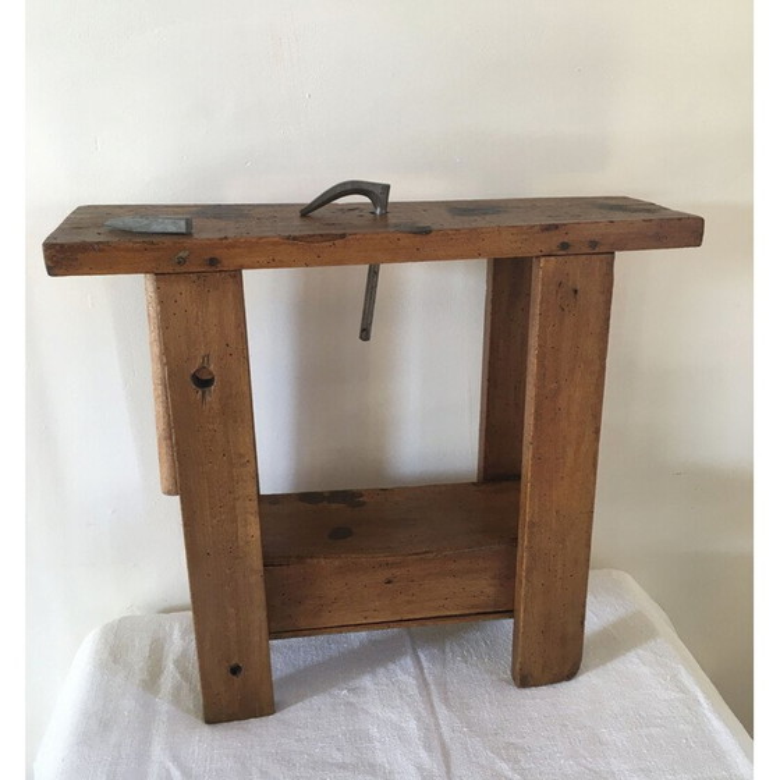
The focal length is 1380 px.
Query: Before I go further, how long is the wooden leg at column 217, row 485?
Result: 1.4 feet.
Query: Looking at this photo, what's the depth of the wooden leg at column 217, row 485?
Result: 4.4 feet.
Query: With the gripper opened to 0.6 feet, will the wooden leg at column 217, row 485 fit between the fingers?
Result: Yes.
